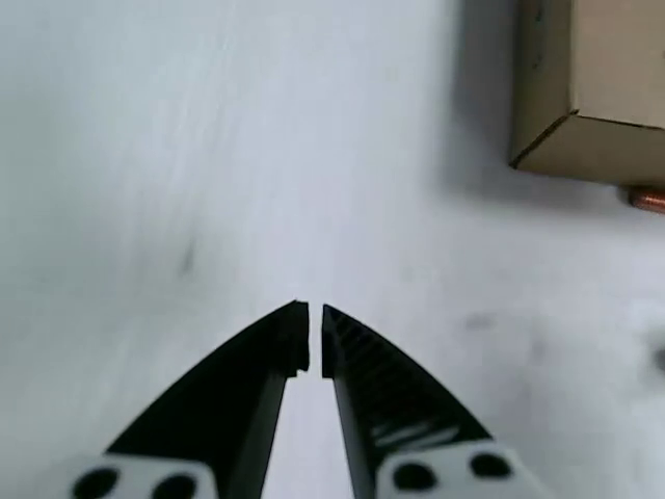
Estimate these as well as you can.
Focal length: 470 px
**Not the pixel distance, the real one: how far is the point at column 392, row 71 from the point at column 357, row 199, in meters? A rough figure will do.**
0.07 meters

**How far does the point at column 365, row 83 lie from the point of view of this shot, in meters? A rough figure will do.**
0.22 meters

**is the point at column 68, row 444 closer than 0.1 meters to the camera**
No

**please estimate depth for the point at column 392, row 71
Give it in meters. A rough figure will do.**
0.22 meters

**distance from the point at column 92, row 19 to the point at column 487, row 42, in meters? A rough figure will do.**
0.19 meters

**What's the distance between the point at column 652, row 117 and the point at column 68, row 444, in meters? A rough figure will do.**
0.25 meters

